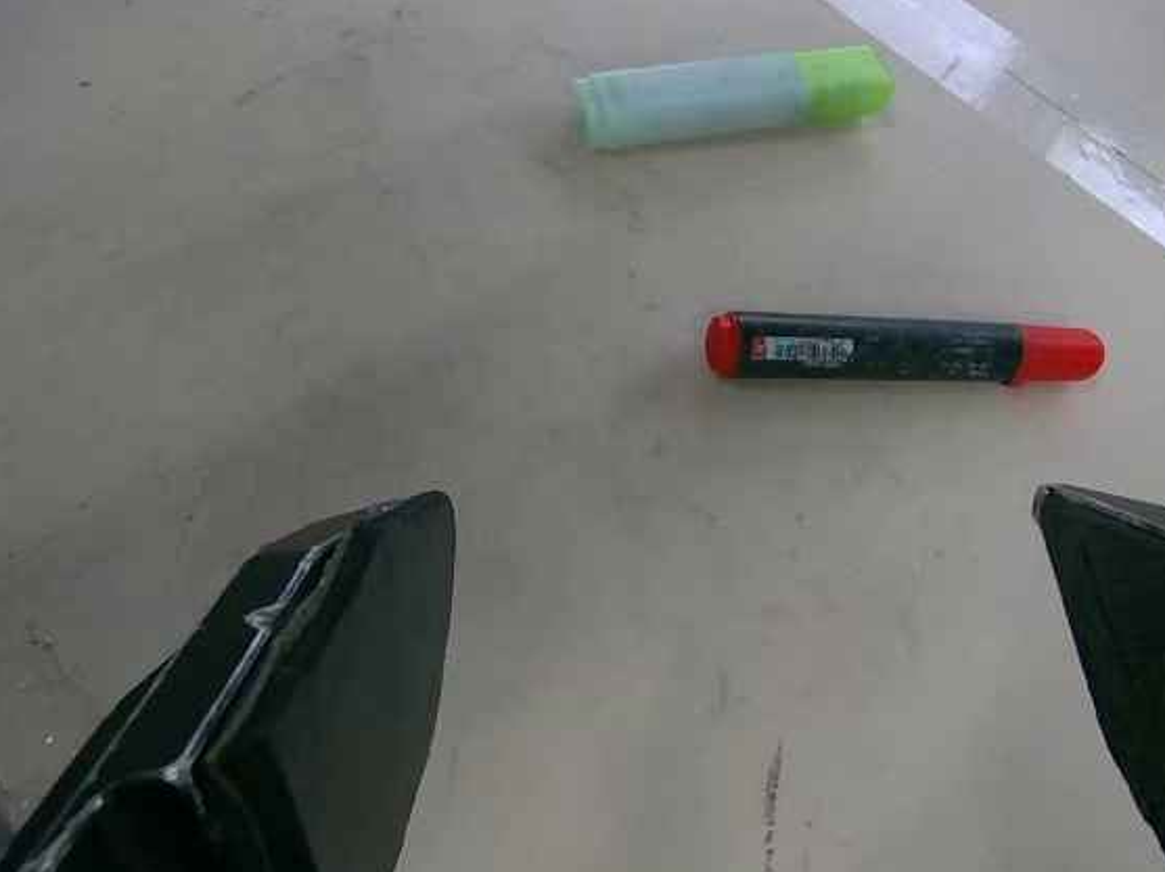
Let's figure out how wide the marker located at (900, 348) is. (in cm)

1.5

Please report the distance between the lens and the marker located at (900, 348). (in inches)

8.1

